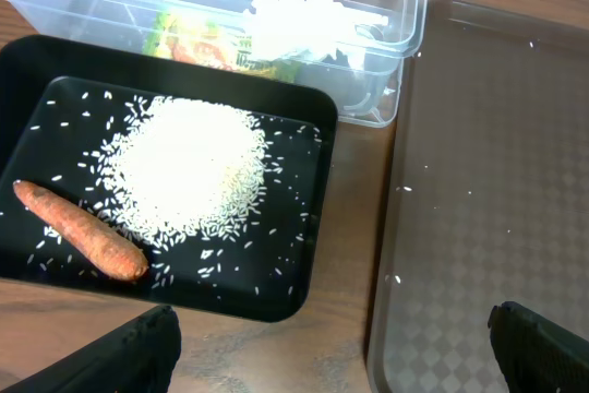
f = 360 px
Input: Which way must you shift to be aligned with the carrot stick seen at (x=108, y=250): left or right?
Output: left
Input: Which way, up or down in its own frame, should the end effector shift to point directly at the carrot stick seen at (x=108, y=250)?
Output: down
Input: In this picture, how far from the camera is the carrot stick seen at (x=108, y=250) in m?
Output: 0.250
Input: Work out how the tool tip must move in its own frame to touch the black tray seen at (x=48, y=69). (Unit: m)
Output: left by 0.250, up by 0.037 and forward by 0.254
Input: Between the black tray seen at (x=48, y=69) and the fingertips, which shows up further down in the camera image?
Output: the fingertips
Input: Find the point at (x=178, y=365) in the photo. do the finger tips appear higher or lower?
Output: higher
